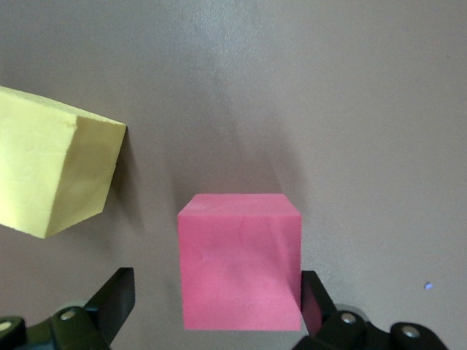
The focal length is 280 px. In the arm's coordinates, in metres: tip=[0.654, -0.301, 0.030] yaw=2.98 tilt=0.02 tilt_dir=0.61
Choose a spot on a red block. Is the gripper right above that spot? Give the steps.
Red block: pixel (241, 261)
Going straight down, the gripper lands at: (218, 284)
Error right in the picture ≈ 0.014 m
Error up in the picture ≈ 0.026 m
Picture right, in the arm's axes = (cos(yaw), sin(yaw)) = (cos(2.98), sin(2.98)) = (-0.987, 0.161)
Picture up, in the arm's axes = (-sin(yaw), cos(yaw)) = (-0.161, -0.987)
Move = error right × picture right + error up × picture up = 0.014 × (-0.987, 0.161) + 0.026 × (-0.161, -0.987) = (-0.018, -0.023) m
Target = tip + move = (0.654, -0.301) + (-0.018, -0.023) = (0.636, -0.324) m
Length of the move = √((-0.018)² + (-0.023)²) = 0.029 m
Lined up (within 0.02 m)? 0.029 ≥ 0.02, so no
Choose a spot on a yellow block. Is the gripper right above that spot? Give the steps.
Yellow block: pixel (55, 171)
Going straight down, the gripper lands at: (218, 284)
Error right in the picture ≈ -0.075 m
Error up in the picture ≈ 0.070 m
Picture right, in the arm's axes = (cos(yaw), sin(yaw)) = (cos(2.98), sin(2.98)) = (-0.987, 0.161)
Picture up, in the arm's axes = (-sin(yaw), cos(yaw)) = (-0.161, -0.987)
Move = error right × picture right + error up × picture up = -0.075 × (-0.987, 0.161) + 0.070 × (-0.161, -0.987) = (0.063, -0.081) m
Target = tip + move = (0.654, -0.301) + (0.063, -0.081) = (0.717, -0.382) m
Length of the move = √(0.063² + (-0.081)²) = 0.103 m
Lined up (within 0.02 m)? 0.103 ≥ 0.02, so no
